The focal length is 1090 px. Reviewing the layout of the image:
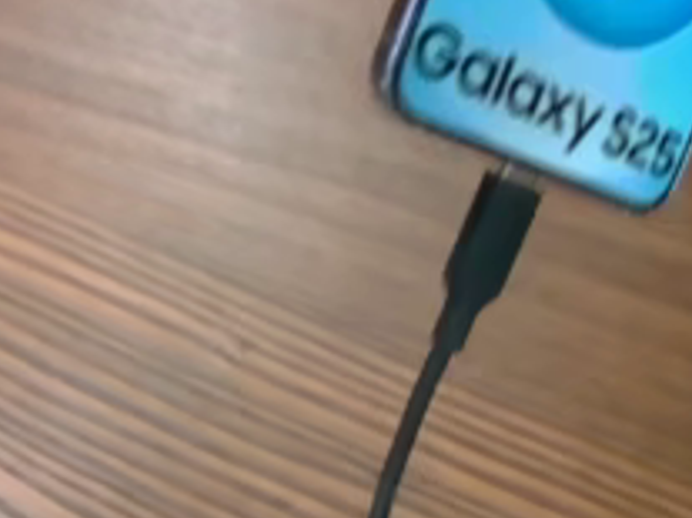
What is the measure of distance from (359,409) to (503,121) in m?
0.178

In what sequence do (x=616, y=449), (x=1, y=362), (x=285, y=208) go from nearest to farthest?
(x=616, y=449) → (x=285, y=208) → (x=1, y=362)

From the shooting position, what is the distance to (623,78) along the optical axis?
0.603 ft

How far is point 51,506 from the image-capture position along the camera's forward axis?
38.1cm

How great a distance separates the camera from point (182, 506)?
364 mm

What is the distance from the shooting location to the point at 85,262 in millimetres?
387

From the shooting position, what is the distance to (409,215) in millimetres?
348

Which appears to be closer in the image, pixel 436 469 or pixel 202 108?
pixel 436 469

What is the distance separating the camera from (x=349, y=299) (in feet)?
1.155

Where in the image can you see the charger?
(483, 252)

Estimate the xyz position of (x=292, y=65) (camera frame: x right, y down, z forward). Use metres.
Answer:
(-0.017, -0.064, 0.369)

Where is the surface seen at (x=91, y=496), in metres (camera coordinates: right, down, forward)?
(-0.086, 0.082, 0.376)

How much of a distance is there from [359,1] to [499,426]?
146mm

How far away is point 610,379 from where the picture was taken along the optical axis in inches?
12.60

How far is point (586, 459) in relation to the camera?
32.0 centimetres

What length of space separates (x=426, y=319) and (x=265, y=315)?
0.180 ft

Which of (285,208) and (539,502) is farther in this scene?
(285,208)

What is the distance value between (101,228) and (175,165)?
0.114 feet
